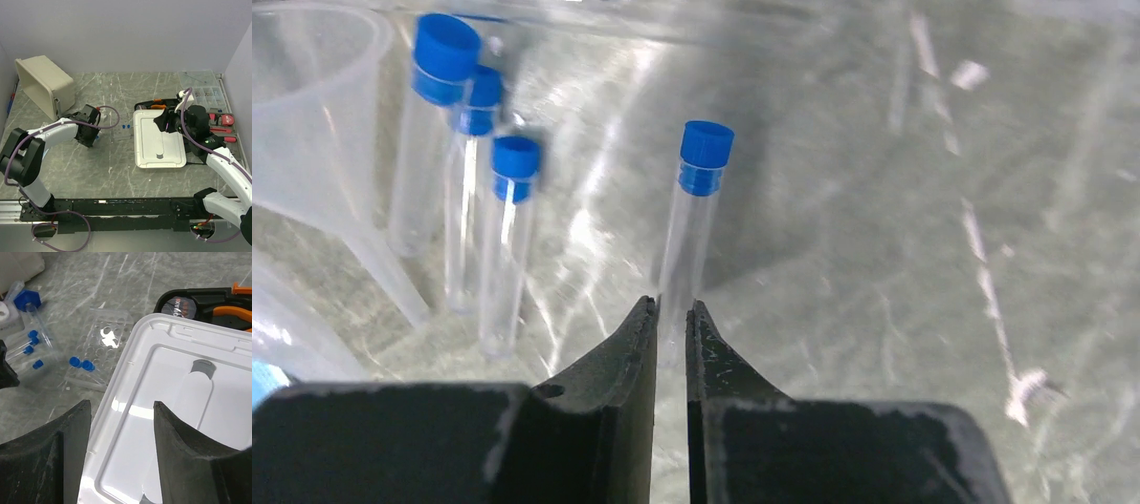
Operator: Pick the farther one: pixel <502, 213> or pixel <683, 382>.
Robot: pixel <683, 382>
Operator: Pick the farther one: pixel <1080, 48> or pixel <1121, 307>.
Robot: pixel <1121, 307>
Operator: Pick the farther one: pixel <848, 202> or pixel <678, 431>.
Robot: pixel <678, 431>
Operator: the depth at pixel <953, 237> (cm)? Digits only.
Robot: 14.5
